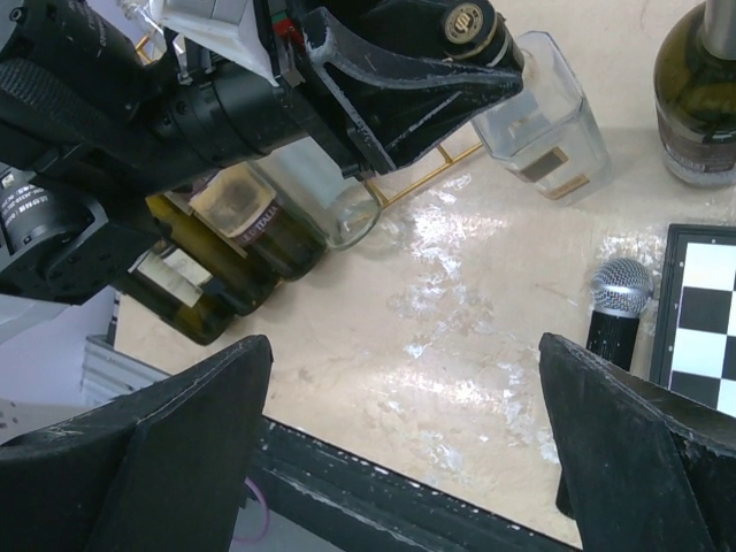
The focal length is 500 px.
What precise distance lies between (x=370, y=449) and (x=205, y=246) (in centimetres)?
29.9

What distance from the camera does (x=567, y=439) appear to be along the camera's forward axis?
0.119 m

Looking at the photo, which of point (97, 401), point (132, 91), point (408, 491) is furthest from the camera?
point (97, 401)

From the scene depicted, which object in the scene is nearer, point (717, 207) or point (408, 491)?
point (717, 207)

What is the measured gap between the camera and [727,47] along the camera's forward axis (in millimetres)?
212

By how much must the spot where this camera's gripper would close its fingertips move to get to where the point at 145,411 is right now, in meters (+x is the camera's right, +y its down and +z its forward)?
(-0.048, -0.005, -0.058)

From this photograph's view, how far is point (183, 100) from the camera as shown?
0.229 m

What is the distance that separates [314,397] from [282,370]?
60 millimetres

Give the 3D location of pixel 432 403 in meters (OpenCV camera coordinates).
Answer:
(0.071, 0.138, 0.536)

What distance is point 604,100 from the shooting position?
0.450 metres

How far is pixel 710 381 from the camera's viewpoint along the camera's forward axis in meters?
0.380

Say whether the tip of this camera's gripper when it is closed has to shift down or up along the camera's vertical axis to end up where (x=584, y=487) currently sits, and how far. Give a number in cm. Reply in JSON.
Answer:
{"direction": "down", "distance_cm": 1.9}

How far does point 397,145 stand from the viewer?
257 mm

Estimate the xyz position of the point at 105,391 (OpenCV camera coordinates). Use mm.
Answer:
(-435, 193, 858)

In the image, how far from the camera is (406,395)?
1.820 ft

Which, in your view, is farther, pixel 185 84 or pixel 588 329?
pixel 588 329

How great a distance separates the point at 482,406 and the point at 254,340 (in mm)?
414

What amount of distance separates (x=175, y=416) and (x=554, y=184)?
35.6 centimetres

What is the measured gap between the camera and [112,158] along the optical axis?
0.241 meters

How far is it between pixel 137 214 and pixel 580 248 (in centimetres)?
37.2

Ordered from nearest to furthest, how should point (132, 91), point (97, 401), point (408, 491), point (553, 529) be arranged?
1. point (132, 91)
2. point (553, 529)
3. point (408, 491)
4. point (97, 401)

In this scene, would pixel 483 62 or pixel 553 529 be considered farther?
pixel 553 529

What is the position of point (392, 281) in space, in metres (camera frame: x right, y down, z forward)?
(0.029, 0.006, 0.569)

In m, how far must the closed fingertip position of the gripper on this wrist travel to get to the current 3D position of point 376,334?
0.433

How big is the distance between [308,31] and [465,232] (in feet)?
1.180

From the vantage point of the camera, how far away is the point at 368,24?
0.784 feet

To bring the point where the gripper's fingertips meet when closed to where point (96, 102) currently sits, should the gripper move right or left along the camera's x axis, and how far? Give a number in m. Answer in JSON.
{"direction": "left", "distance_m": 0.116}
